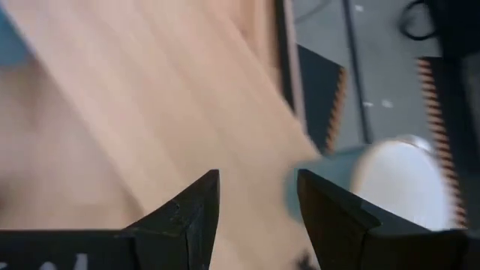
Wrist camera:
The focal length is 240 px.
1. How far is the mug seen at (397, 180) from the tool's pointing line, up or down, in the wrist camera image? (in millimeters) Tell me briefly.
A correction of 48 mm down.
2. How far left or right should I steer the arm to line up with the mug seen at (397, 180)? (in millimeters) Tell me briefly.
It's 121 mm right.
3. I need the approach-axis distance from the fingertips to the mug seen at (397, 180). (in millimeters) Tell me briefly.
Roughly 78 mm ahead of the tips.
